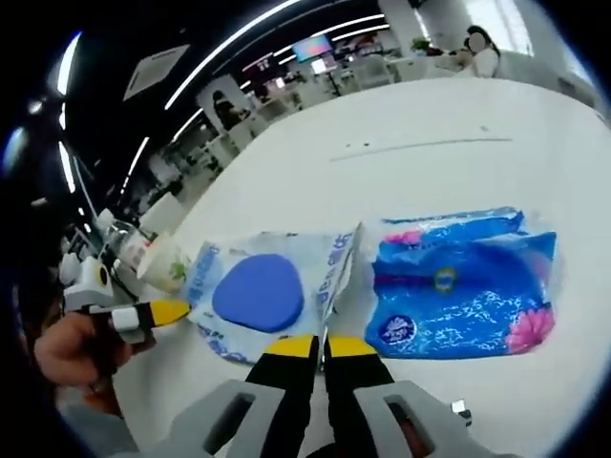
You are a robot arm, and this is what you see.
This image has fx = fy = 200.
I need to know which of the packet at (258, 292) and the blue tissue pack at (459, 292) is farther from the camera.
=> packet
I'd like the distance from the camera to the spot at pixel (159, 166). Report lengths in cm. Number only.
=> 362.4
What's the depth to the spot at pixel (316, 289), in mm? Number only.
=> 148
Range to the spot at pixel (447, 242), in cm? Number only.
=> 10.3
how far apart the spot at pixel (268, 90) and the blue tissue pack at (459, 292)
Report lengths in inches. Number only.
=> 114.6
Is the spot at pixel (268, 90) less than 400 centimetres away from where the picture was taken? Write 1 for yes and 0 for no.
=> 1
